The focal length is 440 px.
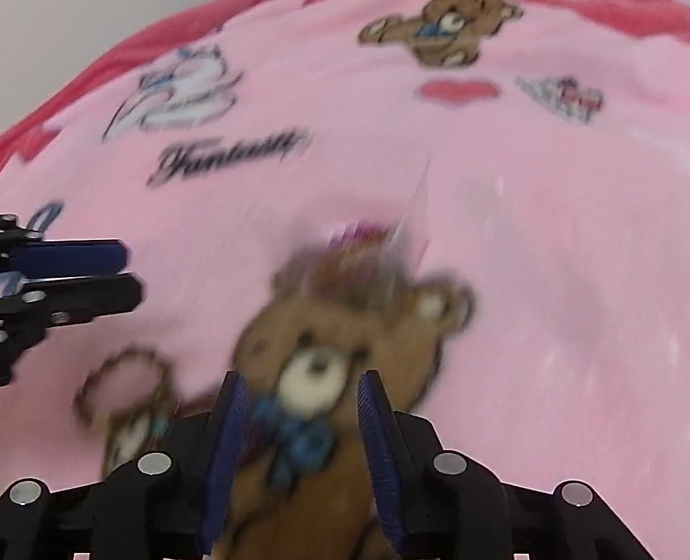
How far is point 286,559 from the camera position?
0.173 meters

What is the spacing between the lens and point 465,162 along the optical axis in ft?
1.082

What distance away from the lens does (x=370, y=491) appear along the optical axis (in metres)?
0.189

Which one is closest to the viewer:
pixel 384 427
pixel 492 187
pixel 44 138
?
pixel 384 427

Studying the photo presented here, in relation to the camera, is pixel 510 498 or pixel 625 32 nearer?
pixel 510 498

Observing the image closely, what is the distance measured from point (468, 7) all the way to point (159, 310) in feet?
1.797

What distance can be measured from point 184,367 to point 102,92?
21.36 inches

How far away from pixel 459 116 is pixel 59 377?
1.301 feet

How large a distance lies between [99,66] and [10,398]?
2.039 ft

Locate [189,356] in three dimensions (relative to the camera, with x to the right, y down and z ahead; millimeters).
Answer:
(-97, 49, 259)

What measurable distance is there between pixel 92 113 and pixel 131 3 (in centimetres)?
43.2

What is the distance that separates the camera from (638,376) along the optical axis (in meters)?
0.193

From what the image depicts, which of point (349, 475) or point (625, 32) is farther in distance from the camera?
point (625, 32)

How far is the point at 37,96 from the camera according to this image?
0.679 meters

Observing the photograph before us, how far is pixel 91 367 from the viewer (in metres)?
0.261

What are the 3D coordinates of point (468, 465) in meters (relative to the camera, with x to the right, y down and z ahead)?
(0.025, 0.037, 0.078)

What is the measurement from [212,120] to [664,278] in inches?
17.28

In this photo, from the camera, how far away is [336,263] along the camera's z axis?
293 millimetres

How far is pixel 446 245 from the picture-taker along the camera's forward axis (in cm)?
28.5

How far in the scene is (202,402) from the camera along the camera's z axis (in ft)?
0.770

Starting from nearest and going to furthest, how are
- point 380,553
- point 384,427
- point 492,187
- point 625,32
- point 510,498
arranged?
1. point 510,498
2. point 384,427
3. point 380,553
4. point 492,187
5. point 625,32

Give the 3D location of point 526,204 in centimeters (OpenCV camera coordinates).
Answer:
(13.2, -5.4, 29.1)

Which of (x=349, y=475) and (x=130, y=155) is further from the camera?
(x=130, y=155)
